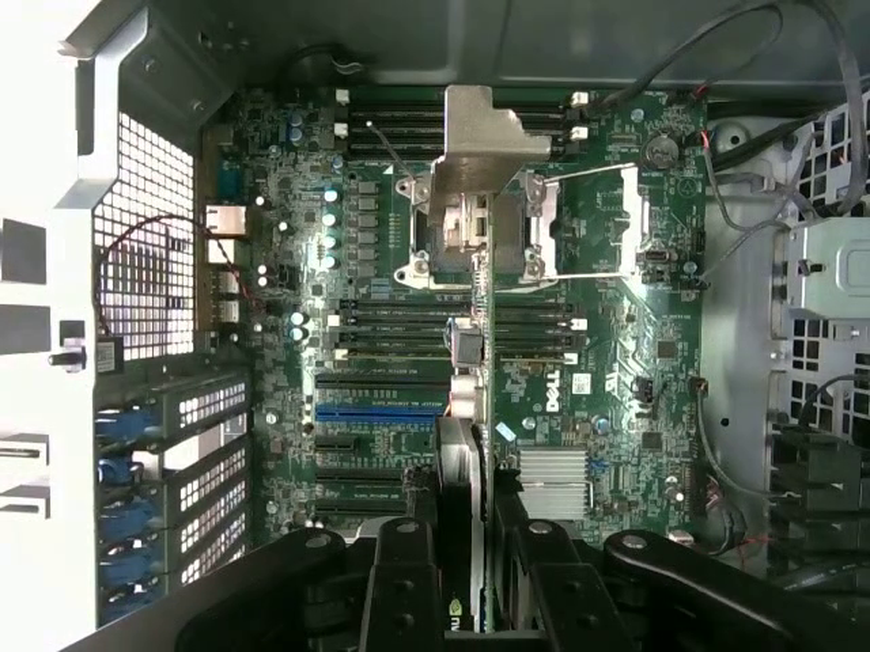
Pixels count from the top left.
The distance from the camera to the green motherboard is 33.2 cm.
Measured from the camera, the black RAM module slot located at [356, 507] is 34.2 cm away.
